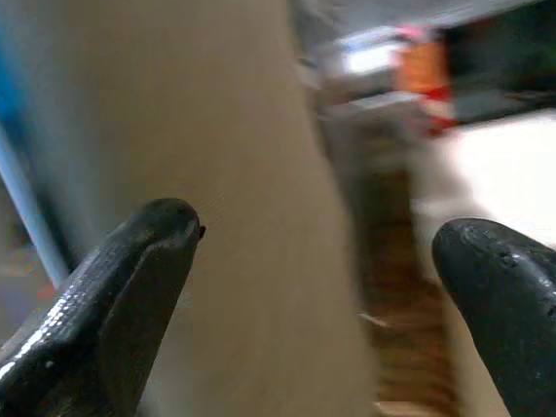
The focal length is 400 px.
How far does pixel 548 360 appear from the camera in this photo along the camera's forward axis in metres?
0.062

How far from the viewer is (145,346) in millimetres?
73

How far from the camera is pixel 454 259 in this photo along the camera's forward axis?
0.088 meters

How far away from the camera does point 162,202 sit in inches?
3.71

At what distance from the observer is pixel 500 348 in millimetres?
76

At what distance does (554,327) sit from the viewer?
0.060 metres

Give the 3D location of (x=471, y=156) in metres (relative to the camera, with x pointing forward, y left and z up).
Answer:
(0.910, -0.457, 0.123)

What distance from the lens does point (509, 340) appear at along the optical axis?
0.073 m

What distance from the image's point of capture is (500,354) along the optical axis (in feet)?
0.248

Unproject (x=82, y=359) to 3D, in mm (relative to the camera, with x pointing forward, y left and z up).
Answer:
(57, 28, -21)

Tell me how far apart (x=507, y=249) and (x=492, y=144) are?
100.7 centimetres

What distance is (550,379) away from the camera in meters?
0.062

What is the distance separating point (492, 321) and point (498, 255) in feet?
0.043

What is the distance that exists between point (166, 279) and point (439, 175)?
87.5cm

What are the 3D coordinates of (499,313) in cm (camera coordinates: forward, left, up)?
(7.5, -4.2, -2.0)
